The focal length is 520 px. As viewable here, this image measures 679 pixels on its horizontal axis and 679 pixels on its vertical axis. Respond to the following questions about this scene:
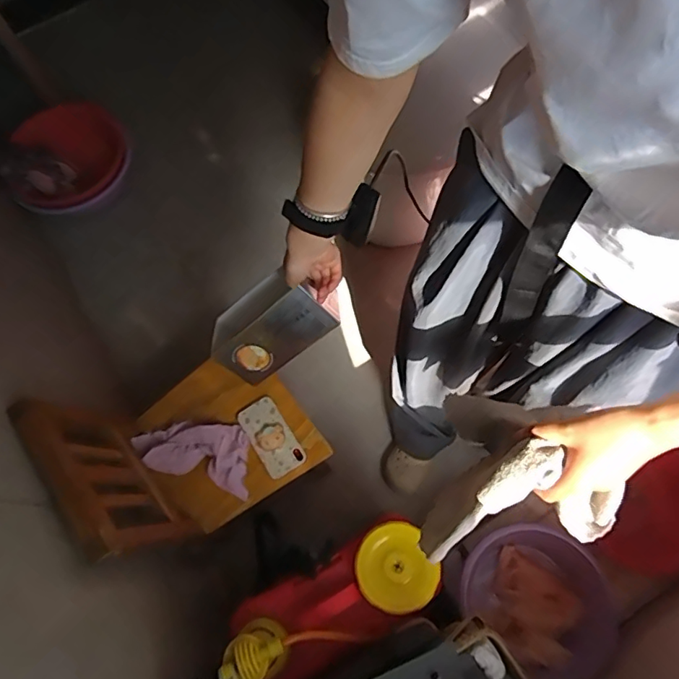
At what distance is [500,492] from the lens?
0.448m

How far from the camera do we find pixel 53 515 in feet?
2.216

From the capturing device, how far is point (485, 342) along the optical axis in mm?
739

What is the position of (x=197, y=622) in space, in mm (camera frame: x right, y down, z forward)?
(-275, 547, 1001)

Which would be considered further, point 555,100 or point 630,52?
point 555,100

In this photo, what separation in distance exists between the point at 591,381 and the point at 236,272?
1195mm

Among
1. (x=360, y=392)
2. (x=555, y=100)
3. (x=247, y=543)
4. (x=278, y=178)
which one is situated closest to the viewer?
(x=555, y=100)

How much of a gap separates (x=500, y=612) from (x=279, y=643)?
438mm

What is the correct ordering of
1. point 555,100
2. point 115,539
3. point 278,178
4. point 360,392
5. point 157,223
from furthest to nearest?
point 278,178 → point 157,223 → point 360,392 → point 115,539 → point 555,100

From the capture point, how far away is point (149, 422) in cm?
100.0

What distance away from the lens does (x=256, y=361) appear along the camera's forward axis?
0.766 metres

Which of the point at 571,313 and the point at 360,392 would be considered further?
the point at 360,392

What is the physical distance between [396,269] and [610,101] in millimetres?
1087

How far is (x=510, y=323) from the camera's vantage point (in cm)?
60.1

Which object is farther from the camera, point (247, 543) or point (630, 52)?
point (247, 543)

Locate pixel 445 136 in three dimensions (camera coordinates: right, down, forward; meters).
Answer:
(0.230, -0.441, 1.123)

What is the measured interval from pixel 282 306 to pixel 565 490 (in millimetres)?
426

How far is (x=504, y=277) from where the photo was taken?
539 millimetres

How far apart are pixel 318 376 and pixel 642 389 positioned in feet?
2.779

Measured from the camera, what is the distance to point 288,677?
0.794 metres

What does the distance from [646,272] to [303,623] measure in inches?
25.31

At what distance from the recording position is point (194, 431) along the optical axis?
3.190 ft

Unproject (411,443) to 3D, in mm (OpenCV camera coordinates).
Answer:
(166, 239, 1189)
